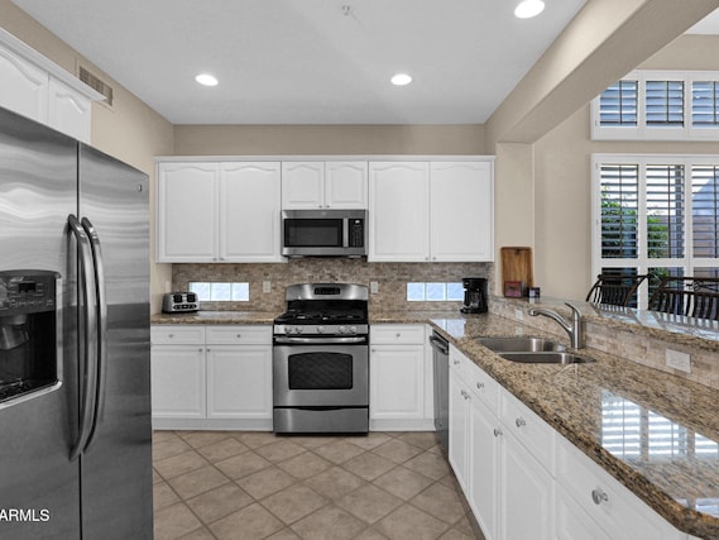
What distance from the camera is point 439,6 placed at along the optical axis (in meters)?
2.09

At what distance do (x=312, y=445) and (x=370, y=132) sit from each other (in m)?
2.83

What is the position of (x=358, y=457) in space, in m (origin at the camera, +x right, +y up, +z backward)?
(-0.01, -1.32, -2.81)

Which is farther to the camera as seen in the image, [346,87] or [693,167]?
[693,167]

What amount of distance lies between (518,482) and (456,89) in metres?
2.72

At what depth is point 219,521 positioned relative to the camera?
2.10m

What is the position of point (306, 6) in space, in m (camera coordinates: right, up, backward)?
(-0.28, 1.38, -2.10)

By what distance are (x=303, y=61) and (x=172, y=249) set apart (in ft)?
6.52

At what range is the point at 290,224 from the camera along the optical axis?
11.5ft

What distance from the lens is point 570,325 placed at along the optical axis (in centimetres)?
201

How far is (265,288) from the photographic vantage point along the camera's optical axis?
3.87 m

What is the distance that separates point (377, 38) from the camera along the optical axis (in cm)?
238

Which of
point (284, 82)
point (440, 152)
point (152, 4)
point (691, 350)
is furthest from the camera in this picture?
point (440, 152)

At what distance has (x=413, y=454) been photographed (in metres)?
2.85

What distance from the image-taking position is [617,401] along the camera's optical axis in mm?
1224

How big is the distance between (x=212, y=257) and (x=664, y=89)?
15.9ft

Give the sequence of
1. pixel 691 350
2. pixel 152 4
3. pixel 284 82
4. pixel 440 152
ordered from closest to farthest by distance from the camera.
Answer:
pixel 691 350
pixel 152 4
pixel 284 82
pixel 440 152

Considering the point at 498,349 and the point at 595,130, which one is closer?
the point at 498,349

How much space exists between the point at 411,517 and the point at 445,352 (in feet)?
3.14

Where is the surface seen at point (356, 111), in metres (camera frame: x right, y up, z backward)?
(-0.02, 1.40, -3.54)

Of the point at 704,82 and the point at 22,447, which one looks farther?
the point at 704,82

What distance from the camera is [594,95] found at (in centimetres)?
246

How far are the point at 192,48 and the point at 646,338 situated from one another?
2.91 metres
